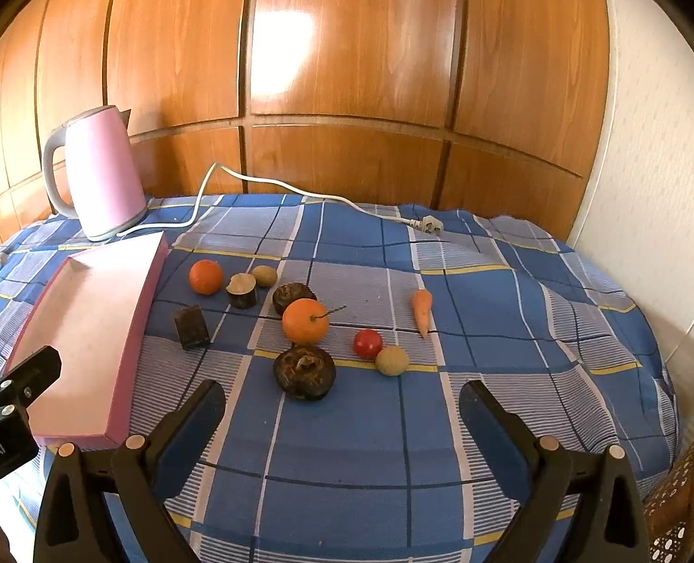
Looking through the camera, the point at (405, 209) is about 52.8 cm away.
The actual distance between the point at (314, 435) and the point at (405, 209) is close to 44.9 cm.
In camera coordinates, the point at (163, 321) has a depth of 24.7 cm.
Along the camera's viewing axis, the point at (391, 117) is 45.4 cm out.
